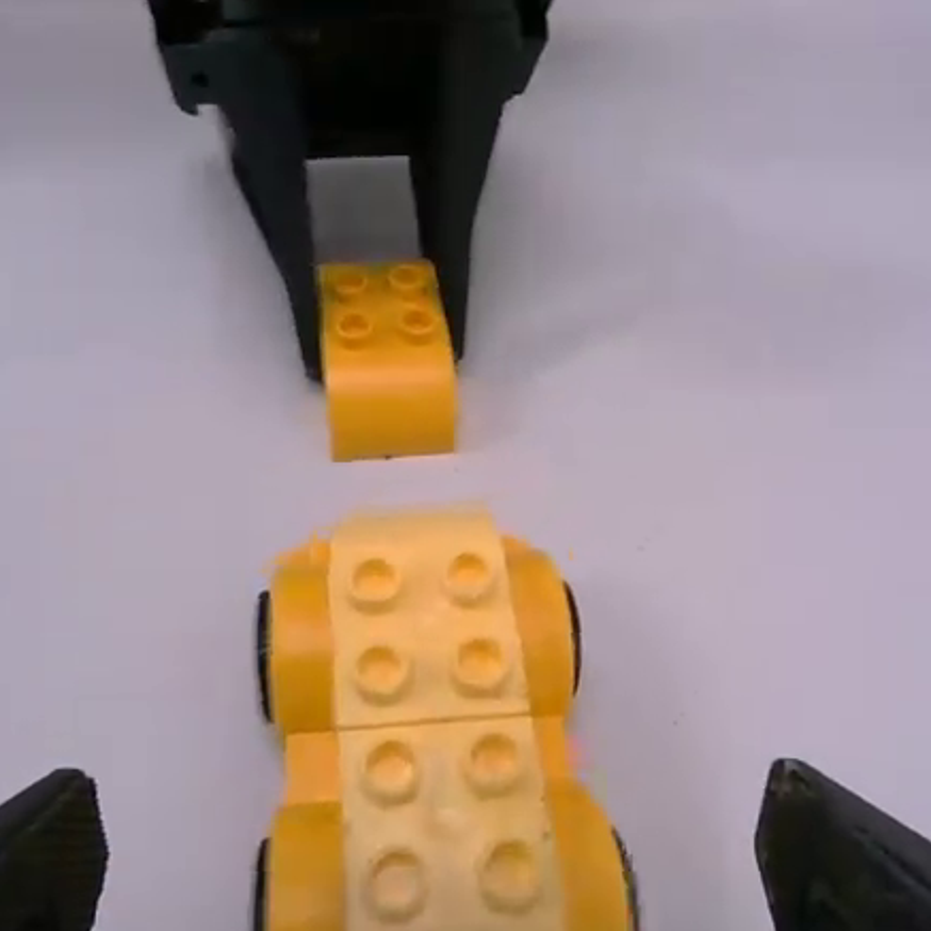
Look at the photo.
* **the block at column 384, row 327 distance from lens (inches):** 8
